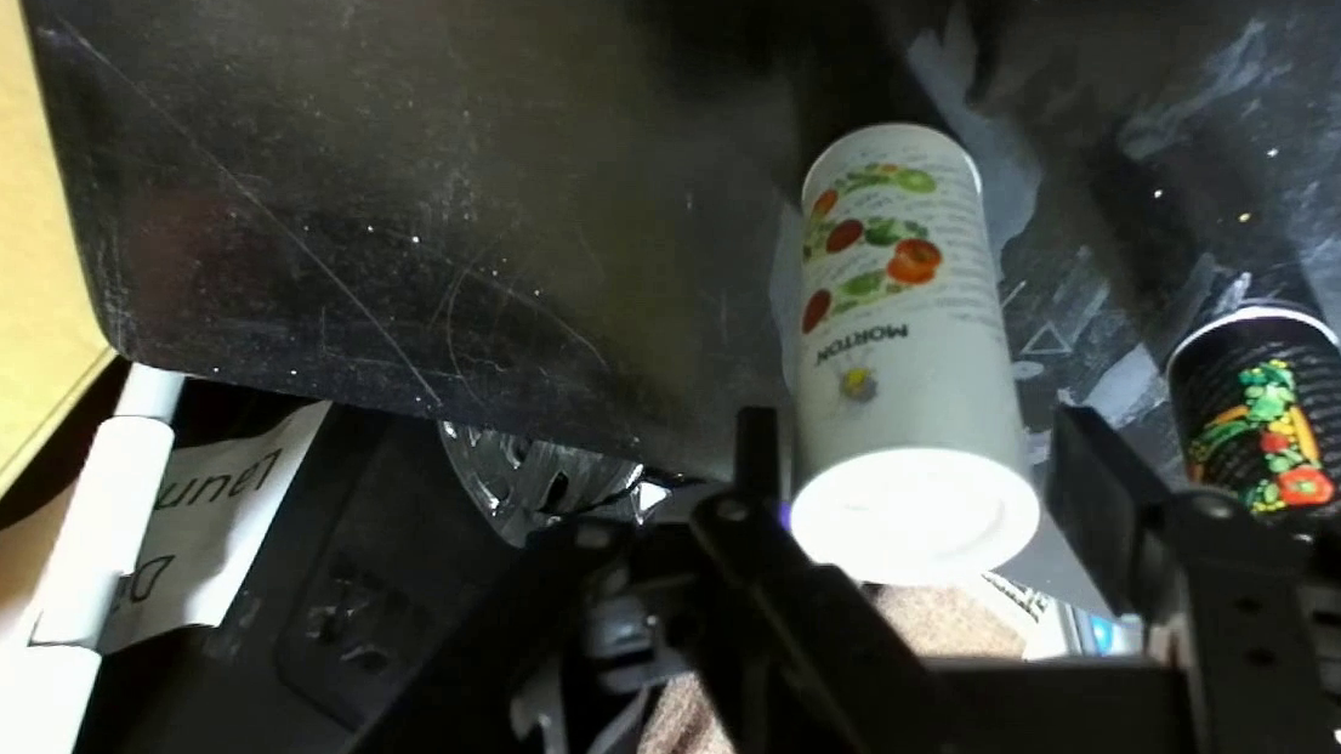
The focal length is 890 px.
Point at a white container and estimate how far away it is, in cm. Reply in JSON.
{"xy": [910, 395], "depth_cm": 14.8}
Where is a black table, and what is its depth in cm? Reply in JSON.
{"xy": [376, 176], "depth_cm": 20.6}
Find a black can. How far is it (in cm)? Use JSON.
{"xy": [1280, 419], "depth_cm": 19.7}
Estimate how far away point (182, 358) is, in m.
0.254
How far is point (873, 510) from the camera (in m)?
0.152
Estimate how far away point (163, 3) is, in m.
0.176
